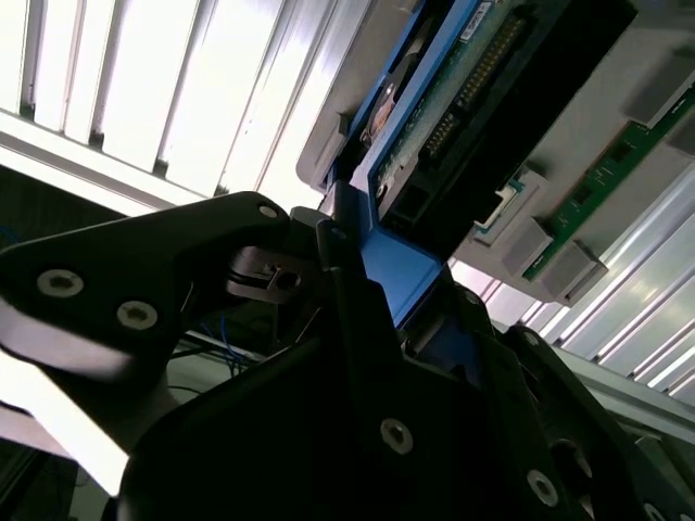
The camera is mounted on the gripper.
From where the picture was taken, the surface at (289, 223) is about 11.5 centimeters away.
The z-distance from the camera to the surface at (202, 234) is 9.2 centimeters.
The distance between the lens and the surface at (339, 55) is 23.2 centimeters.
Measured from the camera, the surface at (109, 436) is 6.1 centimeters away.
The estimated depth of the surface at (541, 471) from the camera is 6.9 centimeters.
